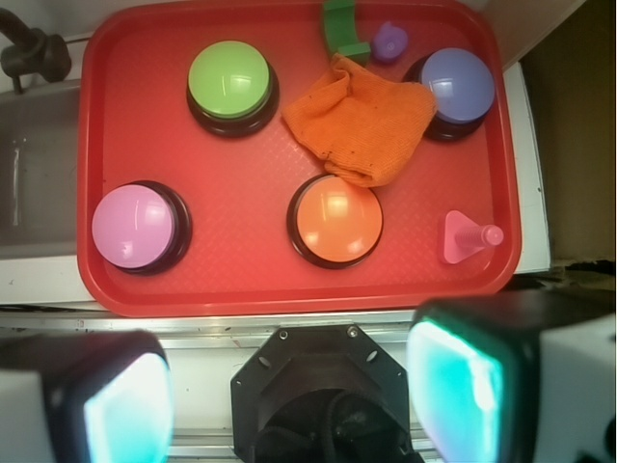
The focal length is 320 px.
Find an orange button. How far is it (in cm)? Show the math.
Location: (336, 220)
Edge pixels: (289, 206), (378, 241)
Size in pixels = √((378 - 289)² + (241 - 206)²) = 96 px
Actual size ≈ 8.0 cm
Distance = focal length · actual size / size in pixels = 320 · 8.0 / 96 = 26.7 cm
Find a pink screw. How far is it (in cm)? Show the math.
Location: (466, 236)
Edge pixels: (444, 236), (504, 239)
Size in pixels = √((504 - 444)² + (239 - 236)²) = 60 px
Actual size ≈ 5.2 cm
Distance = focal length · actual size / size in pixels = 320 · 5.2 / 60 = 27.7 cm
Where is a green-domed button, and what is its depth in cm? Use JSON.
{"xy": [230, 85], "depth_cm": 26.9}
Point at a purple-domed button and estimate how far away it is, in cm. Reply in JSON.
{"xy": [456, 89], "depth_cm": 27.0}
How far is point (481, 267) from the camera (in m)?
0.30
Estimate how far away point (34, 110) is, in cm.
29.9
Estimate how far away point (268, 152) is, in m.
0.30
